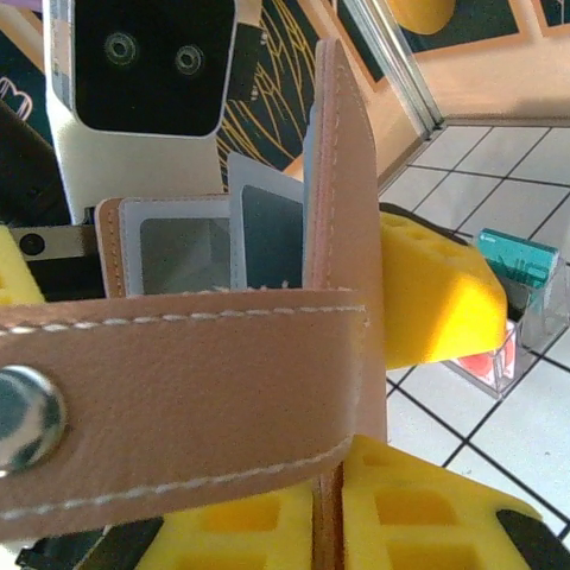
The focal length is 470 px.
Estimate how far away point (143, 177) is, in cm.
14.7
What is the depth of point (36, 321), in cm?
4.4
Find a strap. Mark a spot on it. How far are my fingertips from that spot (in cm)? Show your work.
Where the fingertips would meet: at (325, 463), depth ≈ 9.3 cm
Strap: at (219, 397), depth ≈ 5.3 cm
Ahead = object depth − fingertip depth = 5.3 − 9.3 = -4.0 cm
Right of the fingertips ≈ -1.3 cm
Down from the fingertips ≈ -2.2 cm
Distance = √(ahead² + right² + down²) = √((-4.0)² + (-1.3)² + (-2.2)²) = 4.7 cm
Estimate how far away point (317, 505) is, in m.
0.069
